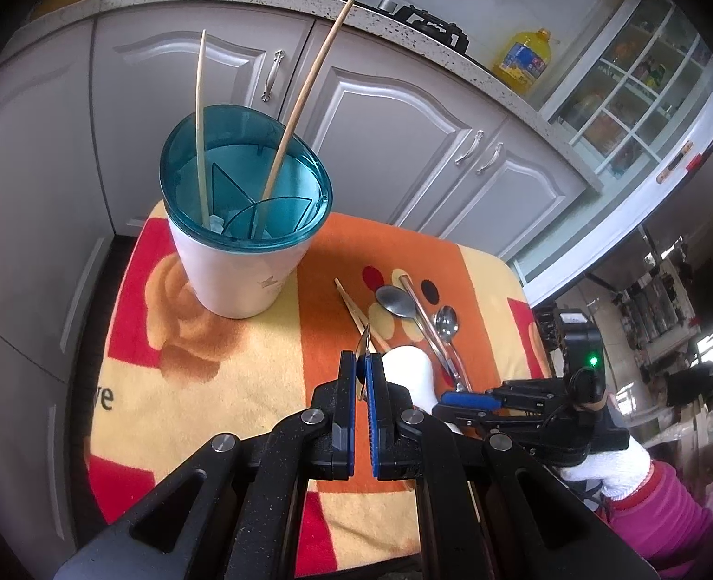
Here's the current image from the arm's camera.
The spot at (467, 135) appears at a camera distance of 53.4cm.
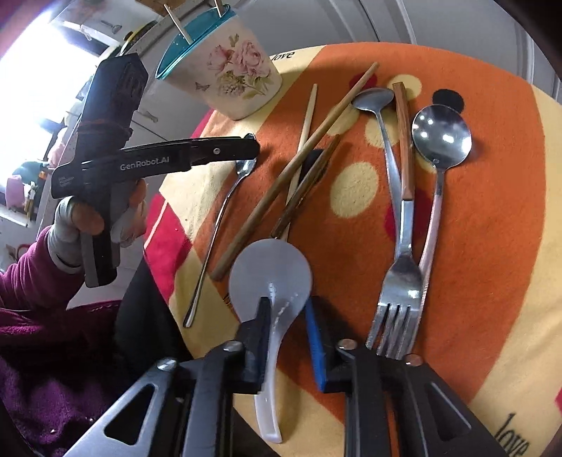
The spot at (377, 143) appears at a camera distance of 12.4cm.
